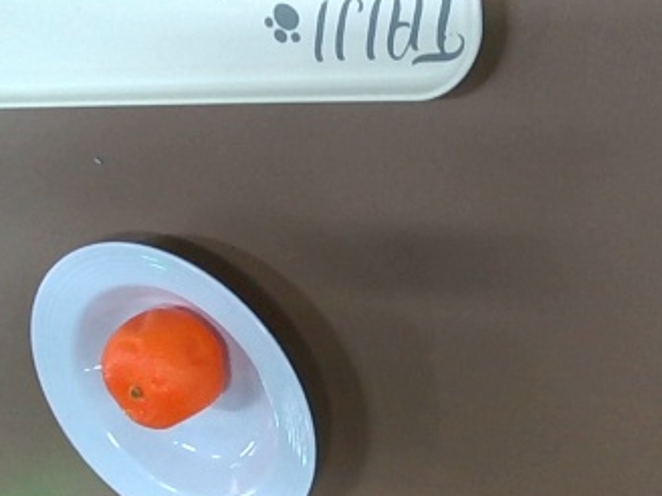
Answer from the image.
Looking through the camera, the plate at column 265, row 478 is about 0.508 m away.
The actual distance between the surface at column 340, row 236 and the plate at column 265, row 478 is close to 0.176 m.
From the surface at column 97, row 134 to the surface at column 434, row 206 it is 0.224 m.
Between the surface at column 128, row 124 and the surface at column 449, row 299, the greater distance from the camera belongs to the surface at column 128, row 124.
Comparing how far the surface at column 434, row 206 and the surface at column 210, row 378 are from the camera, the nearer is the surface at column 434, row 206.
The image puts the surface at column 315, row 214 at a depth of 0.444 m.
